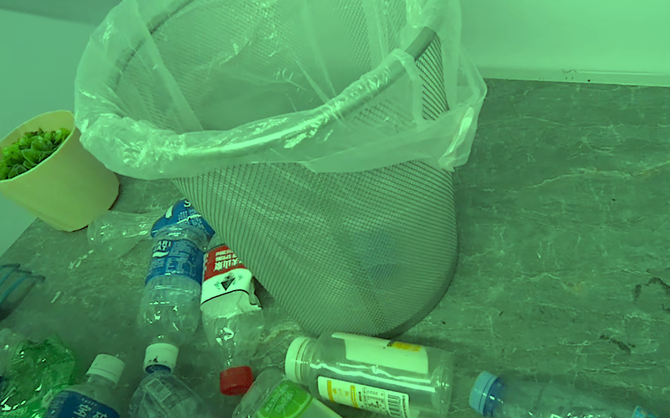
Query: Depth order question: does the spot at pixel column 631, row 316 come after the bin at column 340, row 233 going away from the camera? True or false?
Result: true
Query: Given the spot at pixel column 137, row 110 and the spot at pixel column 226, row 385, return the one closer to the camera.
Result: the spot at pixel column 137, row 110
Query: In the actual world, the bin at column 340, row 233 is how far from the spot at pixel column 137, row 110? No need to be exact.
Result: 0.18 m
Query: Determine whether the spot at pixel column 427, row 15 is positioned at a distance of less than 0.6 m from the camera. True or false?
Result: true
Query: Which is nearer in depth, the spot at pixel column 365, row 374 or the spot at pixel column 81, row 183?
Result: the spot at pixel column 365, row 374
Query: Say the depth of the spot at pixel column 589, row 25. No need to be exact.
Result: 0.61 m
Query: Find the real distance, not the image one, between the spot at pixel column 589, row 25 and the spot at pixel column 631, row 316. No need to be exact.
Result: 0.38 m
